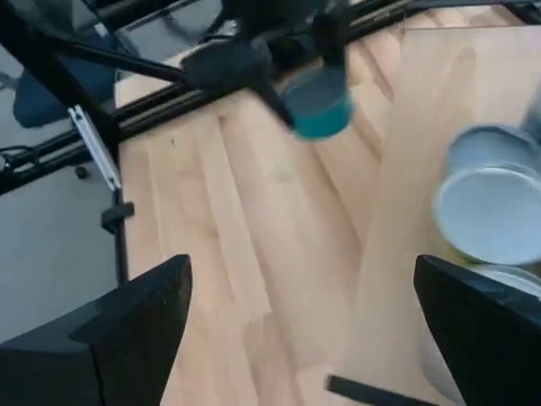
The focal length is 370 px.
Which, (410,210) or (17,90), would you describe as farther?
(17,90)

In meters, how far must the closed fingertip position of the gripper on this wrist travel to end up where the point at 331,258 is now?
0.379

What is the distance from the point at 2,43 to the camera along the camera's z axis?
512mm

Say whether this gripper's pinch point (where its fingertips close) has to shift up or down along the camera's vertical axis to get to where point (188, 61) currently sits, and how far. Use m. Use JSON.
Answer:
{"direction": "up", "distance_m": 0.128}

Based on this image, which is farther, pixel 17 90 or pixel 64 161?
pixel 17 90

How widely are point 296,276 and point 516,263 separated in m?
0.310

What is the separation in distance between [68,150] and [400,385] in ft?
2.332

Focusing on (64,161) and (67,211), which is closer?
(64,161)

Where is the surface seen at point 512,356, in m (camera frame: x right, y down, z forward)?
(0.046, 0.030, 0.069)

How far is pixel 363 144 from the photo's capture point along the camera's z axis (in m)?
0.551

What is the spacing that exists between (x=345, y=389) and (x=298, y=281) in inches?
9.19

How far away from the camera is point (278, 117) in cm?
34.2

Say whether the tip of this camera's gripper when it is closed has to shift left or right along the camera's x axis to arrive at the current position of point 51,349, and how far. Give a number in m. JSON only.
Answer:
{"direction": "left", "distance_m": 0.046}

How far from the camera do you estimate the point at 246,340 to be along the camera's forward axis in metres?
0.457

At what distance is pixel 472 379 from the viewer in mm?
81

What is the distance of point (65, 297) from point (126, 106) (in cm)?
119.7

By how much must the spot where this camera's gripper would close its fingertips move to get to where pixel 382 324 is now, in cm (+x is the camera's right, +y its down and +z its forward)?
(7.7, 7.7, 17.9)

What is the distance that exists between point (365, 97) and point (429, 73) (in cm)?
19.9

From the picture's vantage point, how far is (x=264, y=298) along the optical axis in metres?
0.477

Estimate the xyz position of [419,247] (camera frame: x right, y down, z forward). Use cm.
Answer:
(12.7, 3.8, 30.9)

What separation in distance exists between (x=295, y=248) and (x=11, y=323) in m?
1.652

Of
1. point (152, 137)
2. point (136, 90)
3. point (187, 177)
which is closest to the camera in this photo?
point (187, 177)

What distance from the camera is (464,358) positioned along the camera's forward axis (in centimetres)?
8.4

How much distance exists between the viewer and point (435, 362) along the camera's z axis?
0.258 m

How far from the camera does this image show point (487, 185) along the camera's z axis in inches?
8.78

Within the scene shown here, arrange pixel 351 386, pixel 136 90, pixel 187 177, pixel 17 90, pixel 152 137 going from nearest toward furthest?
1. pixel 351 386
2. pixel 187 177
3. pixel 152 137
4. pixel 136 90
5. pixel 17 90

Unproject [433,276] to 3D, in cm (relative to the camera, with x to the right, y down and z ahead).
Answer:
(4.3, 2.0, 9.6)
